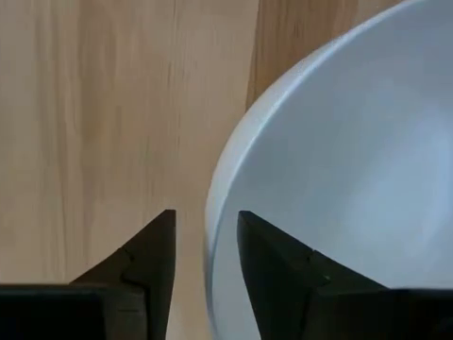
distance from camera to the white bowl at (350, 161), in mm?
140 mm
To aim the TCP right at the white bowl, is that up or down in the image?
up
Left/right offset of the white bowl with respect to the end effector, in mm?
right: 66 mm
